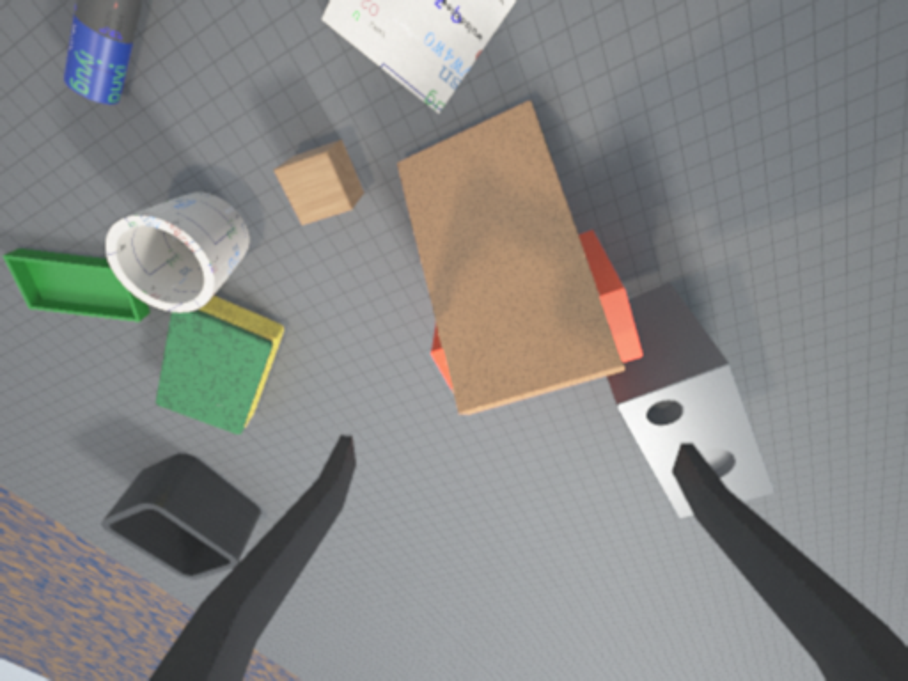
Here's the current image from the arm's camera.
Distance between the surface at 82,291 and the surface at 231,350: 4.2 inches
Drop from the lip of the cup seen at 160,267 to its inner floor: 1.8 inches
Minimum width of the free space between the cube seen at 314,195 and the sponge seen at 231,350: 3.4 inches
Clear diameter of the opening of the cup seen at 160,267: 1.7 inches
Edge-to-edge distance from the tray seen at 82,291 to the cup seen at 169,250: 1.4 inches
